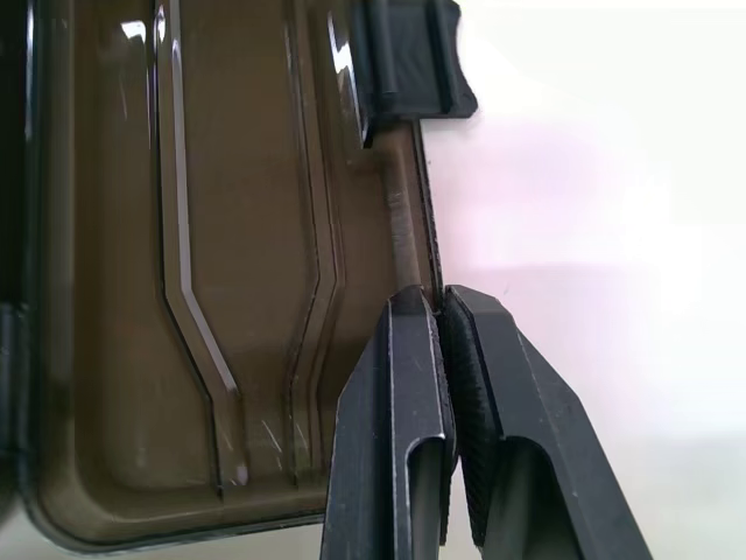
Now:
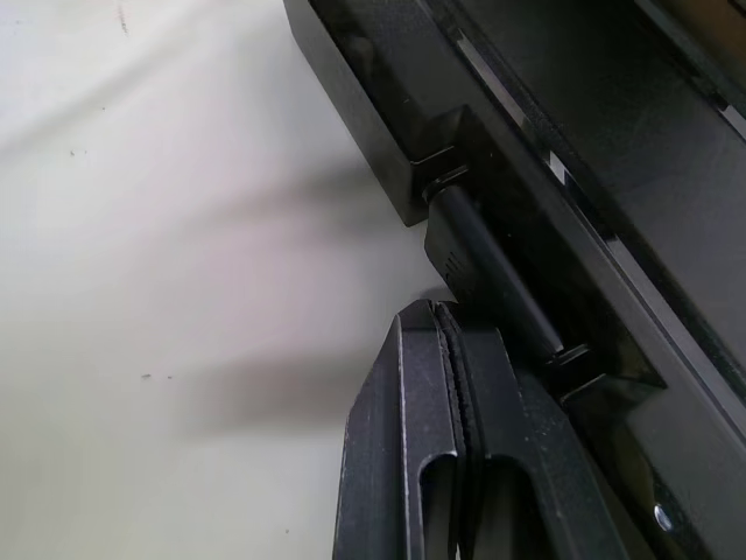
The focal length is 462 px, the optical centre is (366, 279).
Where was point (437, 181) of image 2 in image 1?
moved
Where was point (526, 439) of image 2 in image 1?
on the gripper
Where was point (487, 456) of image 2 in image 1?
on the gripper
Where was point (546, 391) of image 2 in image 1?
on the gripper
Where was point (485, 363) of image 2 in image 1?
on the gripper
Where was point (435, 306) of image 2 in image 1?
on the gripper
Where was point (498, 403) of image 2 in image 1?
on the gripper
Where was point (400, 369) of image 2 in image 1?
on the gripper
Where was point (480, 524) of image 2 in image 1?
on the gripper
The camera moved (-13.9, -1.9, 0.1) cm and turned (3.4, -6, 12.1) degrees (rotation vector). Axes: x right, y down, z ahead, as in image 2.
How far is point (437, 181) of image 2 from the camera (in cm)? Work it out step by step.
Match in image 1: it moved, so can't triangulate
Estimated depth: about 8.4 cm
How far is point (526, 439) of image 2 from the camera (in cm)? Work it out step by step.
Match in image 1: it moves with the camera, so can't triangulate
Estimated depth: about 5.9 cm
